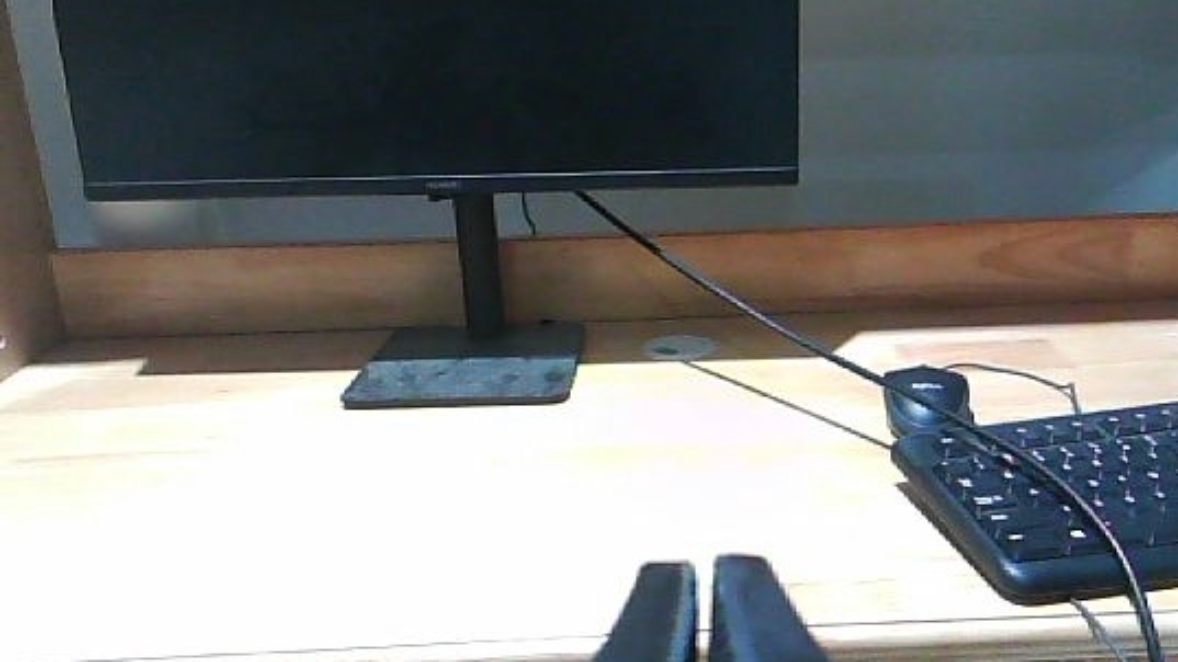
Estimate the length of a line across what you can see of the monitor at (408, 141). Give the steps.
Real span ≈ 52.5 cm
Opposite edges: (75, 141), (797, 141)
Span in pixels = 797 - 75 = 722 px
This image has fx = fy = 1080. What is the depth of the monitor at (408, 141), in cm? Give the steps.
Distance = focal length * real span / span in pixels = 1080 * 52.5 / 722 = 78.5 cm
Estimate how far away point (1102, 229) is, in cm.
105.1
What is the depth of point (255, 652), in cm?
52.9
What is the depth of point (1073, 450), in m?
0.648
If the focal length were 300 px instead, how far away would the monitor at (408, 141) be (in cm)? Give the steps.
Distance = focal length * real span / span in pixels = 300 * 52.5 / 722 = 21.8 cm
